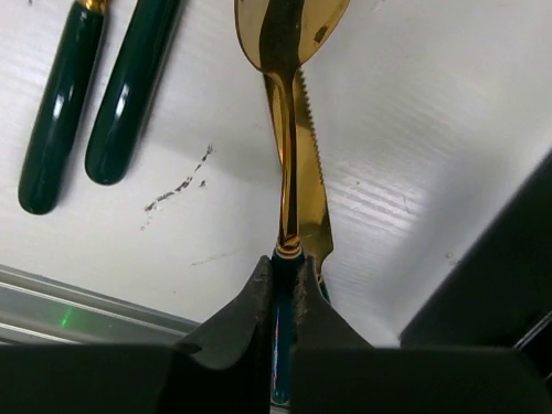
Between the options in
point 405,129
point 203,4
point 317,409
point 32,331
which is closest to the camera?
point 317,409

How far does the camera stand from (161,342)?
0.211 meters

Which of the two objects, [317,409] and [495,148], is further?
[495,148]

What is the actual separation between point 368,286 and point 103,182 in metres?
0.122

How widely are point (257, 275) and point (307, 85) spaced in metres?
0.070

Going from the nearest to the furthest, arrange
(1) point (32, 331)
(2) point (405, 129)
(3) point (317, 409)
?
(3) point (317, 409) < (2) point (405, 129) < (1) point (32, 331)

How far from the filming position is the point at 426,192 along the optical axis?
0.174 metres

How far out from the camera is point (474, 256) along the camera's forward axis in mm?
187

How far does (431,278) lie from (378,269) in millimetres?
27

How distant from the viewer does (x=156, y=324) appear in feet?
0.693

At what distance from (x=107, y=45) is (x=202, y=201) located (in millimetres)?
64

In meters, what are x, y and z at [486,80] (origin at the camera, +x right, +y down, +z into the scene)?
(0.075, -0.045, 0.150)

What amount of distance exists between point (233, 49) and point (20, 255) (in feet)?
0.415

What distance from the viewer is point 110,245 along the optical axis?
0.187m

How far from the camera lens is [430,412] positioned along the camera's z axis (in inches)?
1.18

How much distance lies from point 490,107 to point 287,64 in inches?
3.12

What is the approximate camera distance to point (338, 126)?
0.160 m

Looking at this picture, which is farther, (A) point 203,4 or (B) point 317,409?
(A) point 203,4

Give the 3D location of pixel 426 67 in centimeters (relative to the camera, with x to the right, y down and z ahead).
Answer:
(5.3, -4.9, 14.8)

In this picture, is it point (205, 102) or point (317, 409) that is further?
point (205, 102)

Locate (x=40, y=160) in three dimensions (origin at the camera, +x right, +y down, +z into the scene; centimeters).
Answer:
(-8.2, -1.6, 15.5)

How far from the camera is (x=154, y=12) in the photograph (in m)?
0.133

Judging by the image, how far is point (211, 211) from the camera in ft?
0.586
